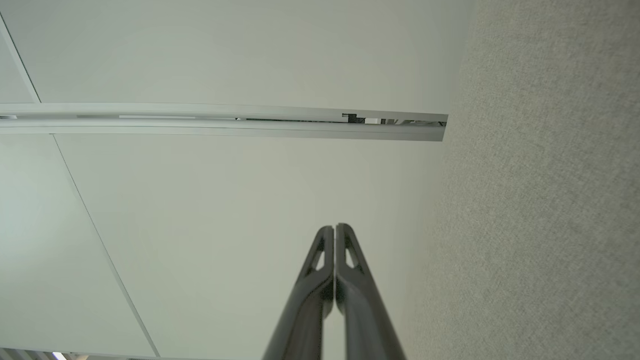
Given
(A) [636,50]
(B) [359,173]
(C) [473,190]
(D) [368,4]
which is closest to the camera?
(A) [636,50]

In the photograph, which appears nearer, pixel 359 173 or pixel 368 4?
pixel 368 4

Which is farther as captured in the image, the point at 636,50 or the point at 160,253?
the point at 160,253

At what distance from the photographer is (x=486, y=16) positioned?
0.913 feet

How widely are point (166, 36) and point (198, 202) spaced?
0.395 metres

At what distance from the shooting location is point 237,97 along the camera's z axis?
2.209ft

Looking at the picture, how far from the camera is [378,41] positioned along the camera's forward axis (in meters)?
0.618

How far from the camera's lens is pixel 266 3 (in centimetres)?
60.5

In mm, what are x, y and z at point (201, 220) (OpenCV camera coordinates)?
(-336, 115, 793)

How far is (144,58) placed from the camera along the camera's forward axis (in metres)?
0.650

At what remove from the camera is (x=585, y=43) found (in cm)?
15.2

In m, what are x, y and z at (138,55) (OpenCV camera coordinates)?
(-0.400, -0.274, 0.648)

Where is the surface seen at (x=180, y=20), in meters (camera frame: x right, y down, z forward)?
(-0.292, -0.334, 0.622)

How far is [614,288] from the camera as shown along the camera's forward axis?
0.116m

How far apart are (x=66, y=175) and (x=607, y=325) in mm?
1035

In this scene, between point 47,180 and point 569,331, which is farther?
point 47,180

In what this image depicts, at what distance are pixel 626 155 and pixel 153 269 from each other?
1.042 m

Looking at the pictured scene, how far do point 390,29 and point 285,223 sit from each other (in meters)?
0.535

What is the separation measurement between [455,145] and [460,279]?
0.494 feet

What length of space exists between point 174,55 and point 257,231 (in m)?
0.469

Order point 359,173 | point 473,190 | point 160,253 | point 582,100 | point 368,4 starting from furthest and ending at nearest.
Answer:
point 160,253 → point 359,173 → point 368,4 → point 473,190 → point 582,100

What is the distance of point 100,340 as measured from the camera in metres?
0.990

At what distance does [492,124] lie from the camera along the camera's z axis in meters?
0.242
